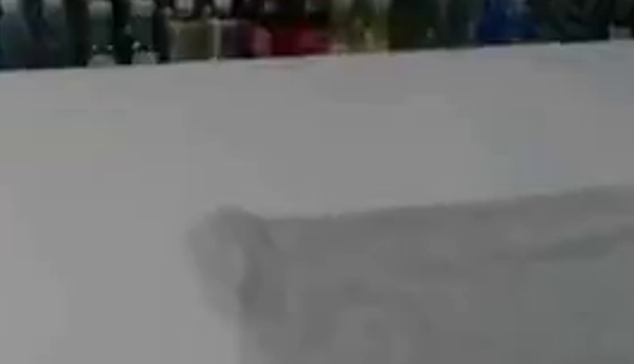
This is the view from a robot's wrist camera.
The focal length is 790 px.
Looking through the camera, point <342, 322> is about 36.8 centimetres away.
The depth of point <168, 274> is 38.1 centimetres.
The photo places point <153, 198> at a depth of 43.8 centimetres.
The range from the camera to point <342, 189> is 46.9 centimetres.
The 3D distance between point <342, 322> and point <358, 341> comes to 1.4 centimetres.
